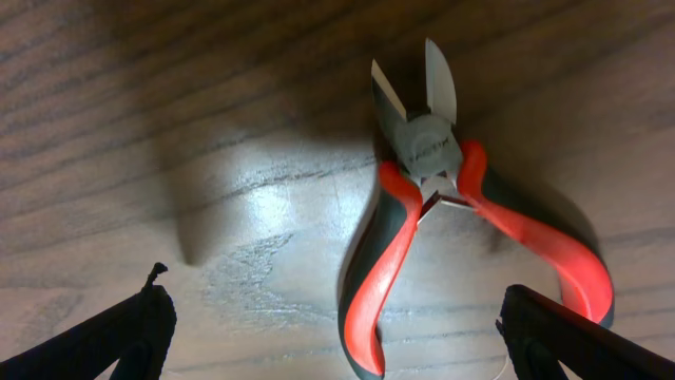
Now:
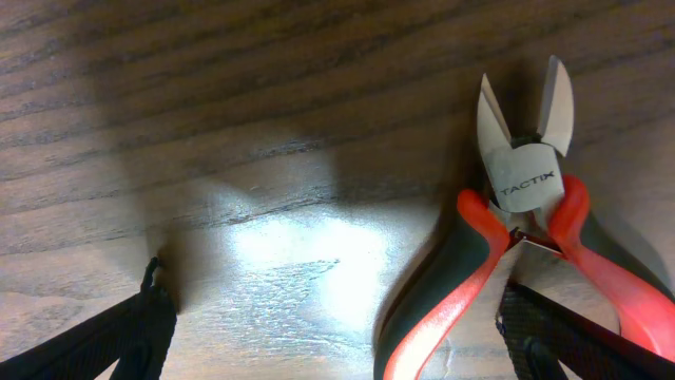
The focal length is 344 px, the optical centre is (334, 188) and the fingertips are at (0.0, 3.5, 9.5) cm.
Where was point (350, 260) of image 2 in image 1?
[302, 233]
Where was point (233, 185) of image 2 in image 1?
[190, 177]
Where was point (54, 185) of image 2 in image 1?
[41, 190]
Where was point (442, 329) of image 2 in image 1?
[383, 290]
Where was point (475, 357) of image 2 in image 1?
[433, 316]
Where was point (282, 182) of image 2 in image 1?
[230, 169]
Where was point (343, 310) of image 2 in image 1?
[305, 280]
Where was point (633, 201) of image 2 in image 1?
[542, 159]
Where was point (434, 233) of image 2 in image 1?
[370, 203]
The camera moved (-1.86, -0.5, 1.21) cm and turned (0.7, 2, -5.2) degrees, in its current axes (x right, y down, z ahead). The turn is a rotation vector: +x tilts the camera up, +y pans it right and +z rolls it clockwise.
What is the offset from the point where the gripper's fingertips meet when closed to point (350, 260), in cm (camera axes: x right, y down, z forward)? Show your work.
Same point in image 1: (302, 233)
Lens distortion: small
Corrected for the turn = (302, 233) rotated by (-0.7, -2, 5.2) degrees = (286, 234)
Parallax in x = 286 - 350 = -64 px
Pixels from centre = 286 - 334 = -48 px
Depth = (focal length · move right - pixels from centre · move ahead) / parallax = (344 · (-1.86) - (-48) · 1.21) / (-64) = (-639.84 - (-58.08)) / (-64) = -581.76 / (-64) = 9.1 cm
Right of the camera = (x - centre x) · depth / focal length = (350 - 334) · 9.1 / 344 = 0.4 cm
Down from the camera = (y - centre y) · depth / focal length = (260 - 188) · 9.1 / 344 = 1.9 cm
From the fingertips = (right, down, depth) - fingertips = (0.4, 1.9, 9.1) - (0.0, 3.5, 9.5) = (0.4, -1.6, -0.4) cm
If I closed now, would that point be between the fingertips? maybe
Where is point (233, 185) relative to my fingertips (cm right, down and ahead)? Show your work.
Same point in image 1: (190, 177)
Lens distortion: small
Corrected for the turn = (190, 177) rotated by (-0.7, -2, 5.2) degrees = (177, 167)
Parallax in x = 177 - 233 = -56 px
Pixels from centre = 177 - 334 = -157 px
Depth = (focal length · move right - pixels from centre · move ahead) / parallax = (344 · (-1.86) - (-157) · 1.21) / (-56) = (-639.84 - (-189.97)) / (-56) = -449.87 / (-56) = 8.0 cm
Right of the camera = (x - centre x) · depth / focal length = (233 - 334) · 8.0 / 344 = -2.3 cm
Down from the camera = (y - centre y) · depth / focal length = (185 - 188) · 8.0 / 344 = -0.1 cm
From the fingertips = (right, down, depth) - fingertips = (-2.3, -0.1, 8.0) - (0.0, 3.5, 9.5) = (-2.3, -3.6, -1.5) cm
If I closed now, would that point be between the fingertips? no
